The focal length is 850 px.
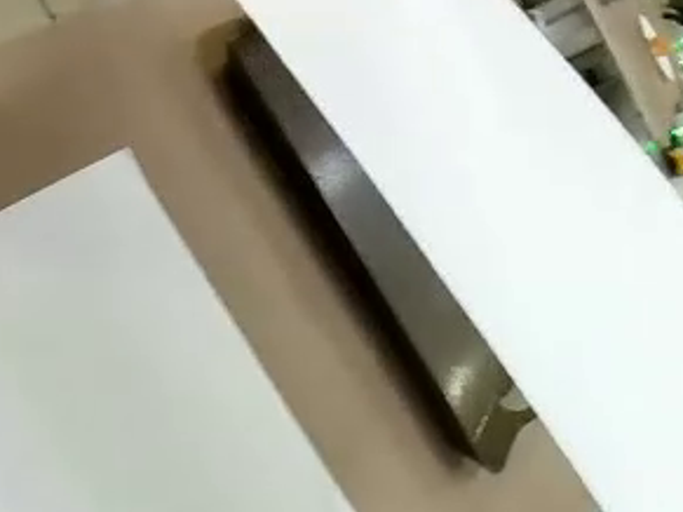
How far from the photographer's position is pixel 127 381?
1.379 feet

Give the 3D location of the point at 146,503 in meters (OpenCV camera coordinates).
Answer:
(-0.098, 0.120, 0.398)

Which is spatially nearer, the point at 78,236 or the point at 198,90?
the point at 78,236

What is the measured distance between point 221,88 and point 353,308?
18.4cm

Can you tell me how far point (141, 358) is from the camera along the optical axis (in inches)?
17.10

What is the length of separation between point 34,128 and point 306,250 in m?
0.218

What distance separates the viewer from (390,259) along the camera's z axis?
0.649 m

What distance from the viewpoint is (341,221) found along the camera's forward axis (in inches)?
23.33

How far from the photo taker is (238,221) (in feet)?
1.786

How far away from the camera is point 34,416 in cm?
36.8

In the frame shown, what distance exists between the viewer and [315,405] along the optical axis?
53.3 centimetres

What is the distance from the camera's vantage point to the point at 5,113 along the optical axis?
16.78 inches

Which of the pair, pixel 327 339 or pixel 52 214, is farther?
pixel 327 339

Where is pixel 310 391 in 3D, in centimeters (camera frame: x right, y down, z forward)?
(-2.0, 8.6, 53.4)

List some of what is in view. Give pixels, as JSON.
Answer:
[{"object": "held sheet", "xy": [545, 193]}]

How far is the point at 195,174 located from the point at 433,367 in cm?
24.4

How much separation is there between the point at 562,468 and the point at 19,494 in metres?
0.586

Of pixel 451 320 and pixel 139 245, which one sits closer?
pixel 139 245
